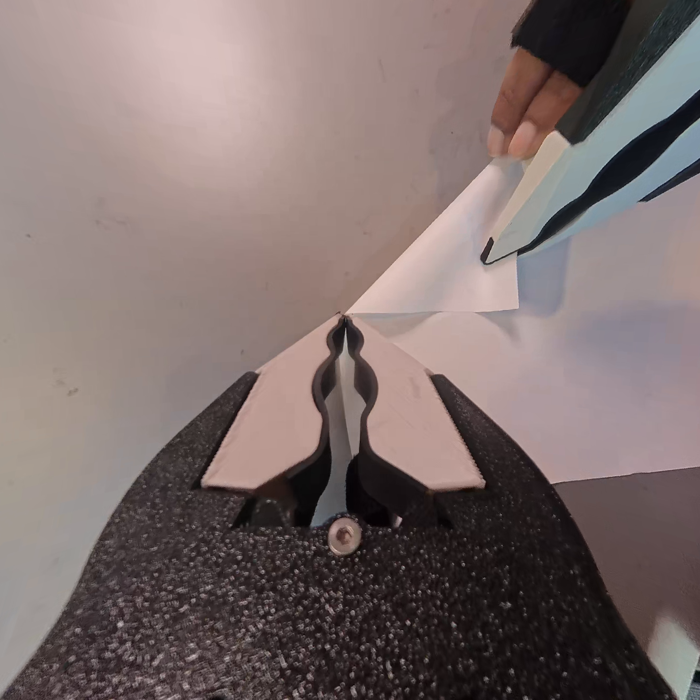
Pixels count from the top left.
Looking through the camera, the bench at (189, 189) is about 6.1 inches away.
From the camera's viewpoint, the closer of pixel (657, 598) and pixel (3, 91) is pixel (3, 91).
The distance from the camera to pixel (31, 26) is 5.7 inches.
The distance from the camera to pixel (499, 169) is 6.8 inches.
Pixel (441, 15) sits 6.6 inches from the camera.
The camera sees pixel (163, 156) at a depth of 6.1 inches.
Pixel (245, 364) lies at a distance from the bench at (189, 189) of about 3.9 inches.
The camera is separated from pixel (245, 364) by 6.4 inches.
